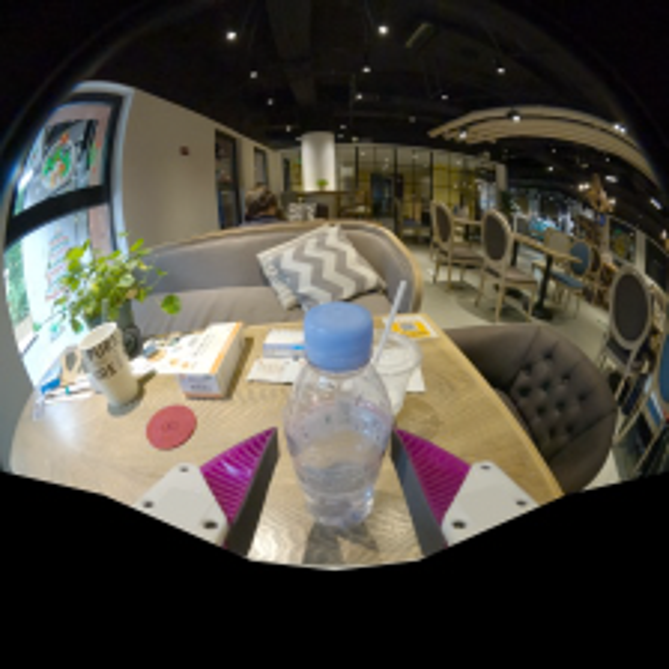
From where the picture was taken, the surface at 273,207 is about 155.8 cm away.
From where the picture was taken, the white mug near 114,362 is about 30.5 cm away.
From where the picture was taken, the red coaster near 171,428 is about 30.6 cm away.
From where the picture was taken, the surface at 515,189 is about 466.3 cm away.
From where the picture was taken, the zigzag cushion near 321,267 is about 117.3 cm away.
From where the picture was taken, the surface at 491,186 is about 494.5 cm away.
